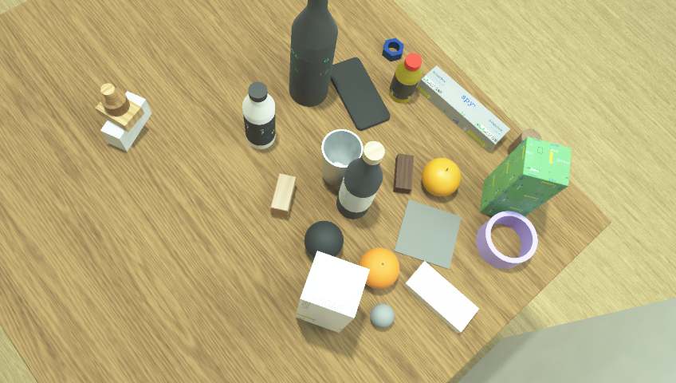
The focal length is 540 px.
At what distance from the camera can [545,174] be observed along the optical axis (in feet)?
2.715

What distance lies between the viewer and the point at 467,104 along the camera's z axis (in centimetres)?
103.4

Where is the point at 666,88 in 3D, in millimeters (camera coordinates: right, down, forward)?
(1364, -428, 2242)

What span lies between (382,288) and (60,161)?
1.978 ft

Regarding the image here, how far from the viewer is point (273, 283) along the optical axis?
0.915 m

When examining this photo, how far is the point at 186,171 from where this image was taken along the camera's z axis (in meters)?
0.967

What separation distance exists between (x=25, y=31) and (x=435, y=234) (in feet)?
2.831

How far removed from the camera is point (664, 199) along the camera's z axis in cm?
205.9

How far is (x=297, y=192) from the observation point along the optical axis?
97.6cm

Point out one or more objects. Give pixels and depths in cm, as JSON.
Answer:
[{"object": "cylinder", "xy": [110, 93], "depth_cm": 85.7}, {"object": "bottle", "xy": [259, 116], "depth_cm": 88.6}, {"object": "box", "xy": [332, 292], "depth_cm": 72.6}, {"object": "nut", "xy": [395, 45], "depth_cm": 109.7}]

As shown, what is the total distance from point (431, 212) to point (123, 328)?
559 mm

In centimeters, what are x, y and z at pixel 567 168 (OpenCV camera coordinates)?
(35.4, -3.5, 83.5)

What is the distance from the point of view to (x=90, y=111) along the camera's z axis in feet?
3.240

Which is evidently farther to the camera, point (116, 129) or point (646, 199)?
point (646, 199)

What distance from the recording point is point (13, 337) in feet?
2.767

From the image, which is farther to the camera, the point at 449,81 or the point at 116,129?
the point at 449,81

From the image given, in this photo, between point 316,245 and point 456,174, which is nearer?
point 316,245

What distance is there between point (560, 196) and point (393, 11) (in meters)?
0.507
